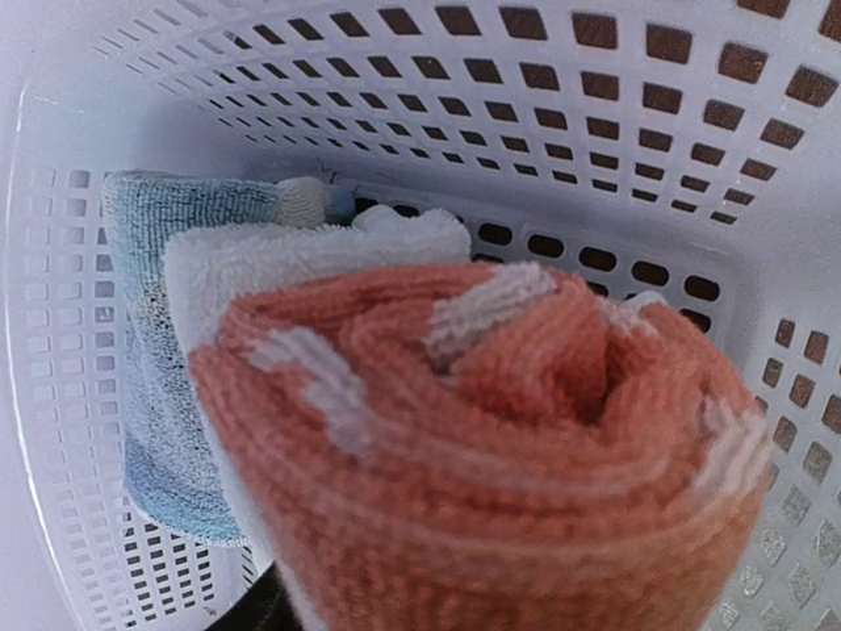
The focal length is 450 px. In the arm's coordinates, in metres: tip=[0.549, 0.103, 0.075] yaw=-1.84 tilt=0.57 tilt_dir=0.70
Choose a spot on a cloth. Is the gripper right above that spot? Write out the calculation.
Cloth: pixel (468, 446)
Going straight down, the gripper lands at: (509, 463)
Gap right in the image: about 0.017 m, ignoring height (the point only appears left of the landing spot because of the viewpoint)
Gap up in the image: about 0.039 m
Image right, in the arm's axes = (cos(yaw), sin(yaw)) = (cos(-1.84), sin(-1.84)) = (-0.266, -0.964)
Image up, in the arm's axes = (-sin(yaw), cos(yaw)) = (0.964, -0.266)
Move = gap right * image right + gap up * image up = 0.017 * (-0.266, -0.964) + 0.039 * (0.964, -0.266) = (0.033, -0.027) m
Goal = tip + move = (0.549, 0.103) + (0.033, -0.027) = (0.582, 0.076) m
Distance to move = sqrt(0.033^2 + (-0.027)^2) = 0.043 m
Lined up (within 0.02 m)? 0.043 >= 0.02, so no
